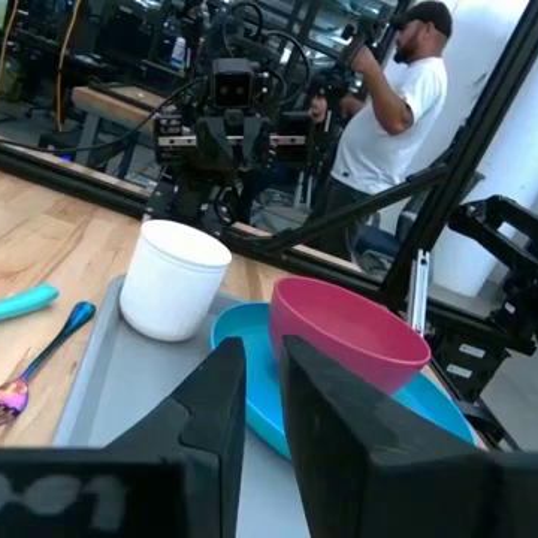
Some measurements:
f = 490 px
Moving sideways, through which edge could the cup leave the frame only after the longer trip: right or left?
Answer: right
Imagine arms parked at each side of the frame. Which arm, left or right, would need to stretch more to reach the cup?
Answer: right
